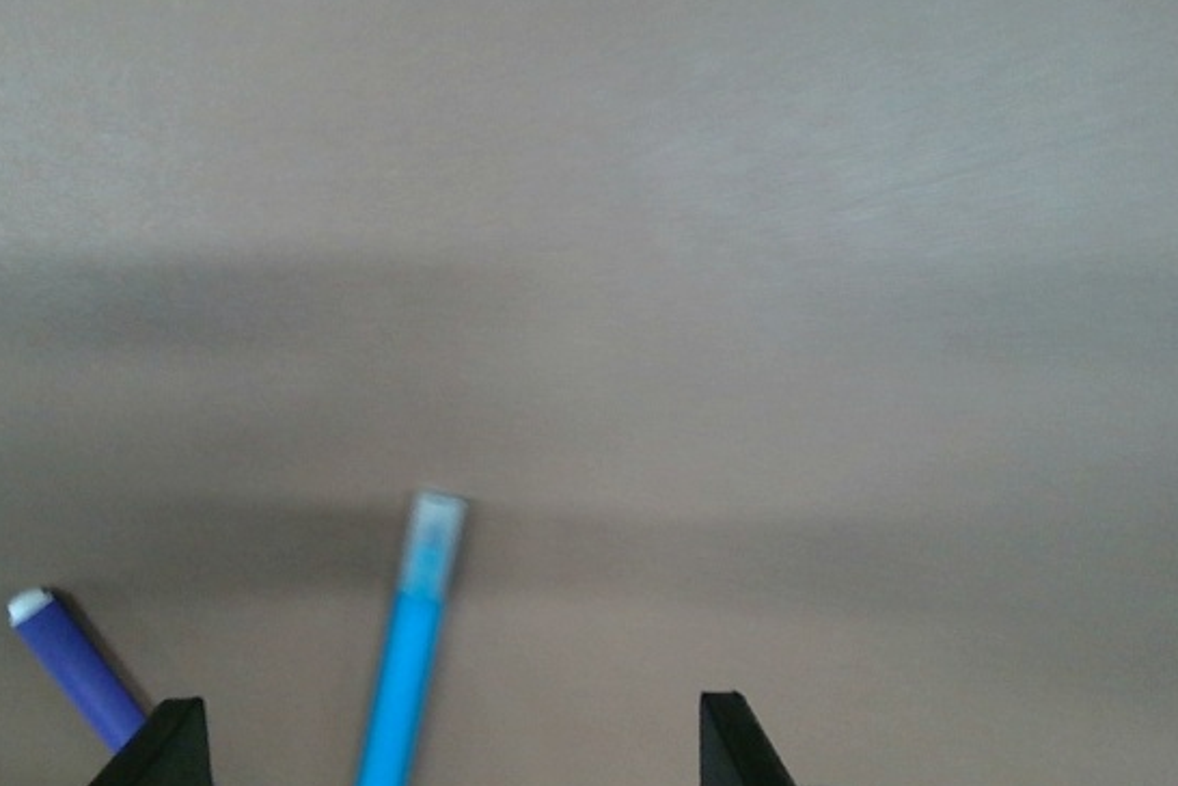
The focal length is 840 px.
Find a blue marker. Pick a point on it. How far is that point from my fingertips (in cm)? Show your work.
Where the fingertips would meet: pixel (455, 709), depth ~ 16.4 cm
Blue marker: pixel (406, 702), depth ~ 28.6 cm
Forward = object depth - fingertip depth = 28.6 - 16.4 = 12.2 cm
Right of the fingertips ~ -2.5 cm
Down from the fingertips ~ 4.2 cm
Distance = sqrt(forward**2 + right**2 + down**2) = sqrt(12.2**2 + (-2.5)**2 + 4.2**2) = 13.1 cm
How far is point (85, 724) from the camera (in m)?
0.30
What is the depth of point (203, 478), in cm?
28.4
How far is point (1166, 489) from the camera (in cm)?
27.6
